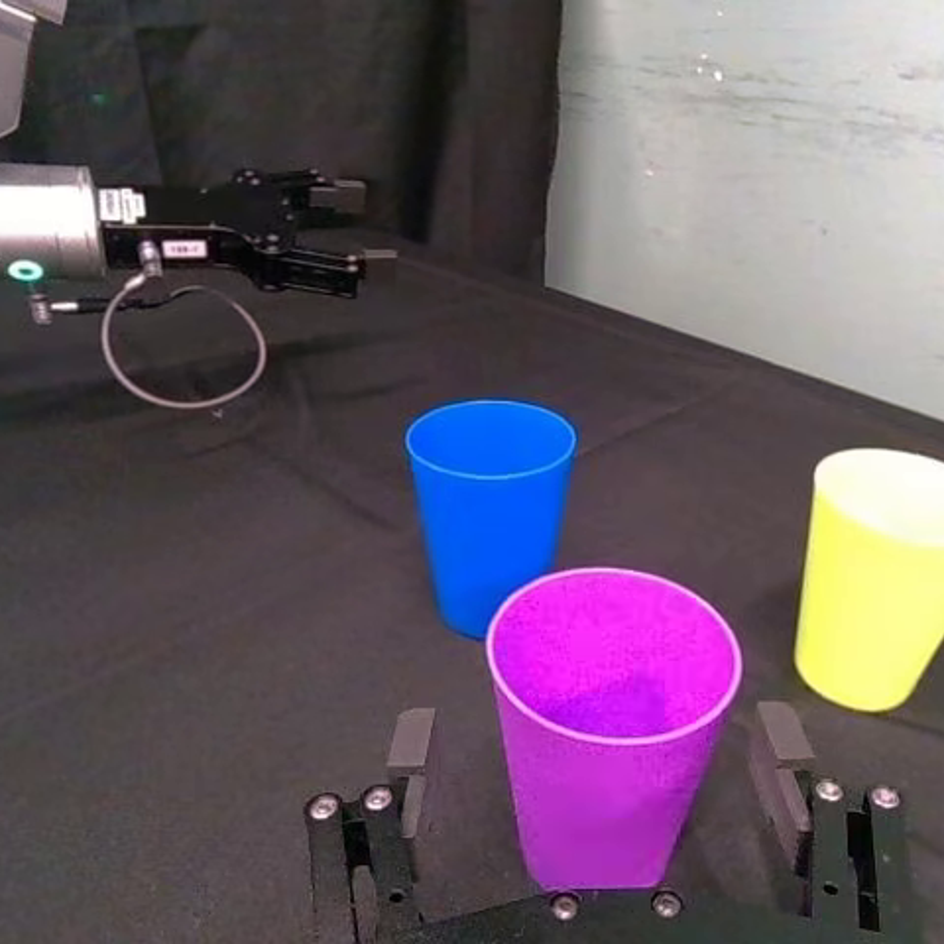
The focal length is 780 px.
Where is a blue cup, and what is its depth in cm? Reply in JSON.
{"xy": [490, 508], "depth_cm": 27.0}
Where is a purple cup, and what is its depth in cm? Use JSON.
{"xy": [612, 718], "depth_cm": 24.6}
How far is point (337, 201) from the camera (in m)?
0.479
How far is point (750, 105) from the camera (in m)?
0.812
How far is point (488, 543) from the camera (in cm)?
28.1
